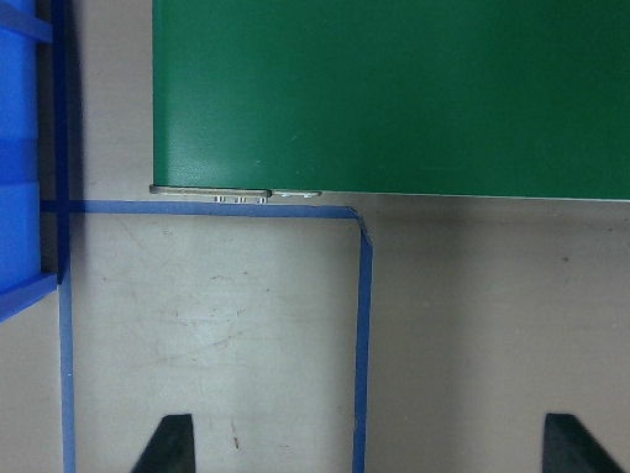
Prompt: How far from pixel (74, 298) is pixel (483, 205)?
a. 0.52 metres b. 0.34 metres
Response: b

Prompt: Give me the range from the camera to pixel (483, 205).
a. 0.45 metres b. 0.79 metres
Response: a

Prompt: Pixel (193, 62) closer than 0.24 metres to the lens?
a. Yes b. No
Response: b

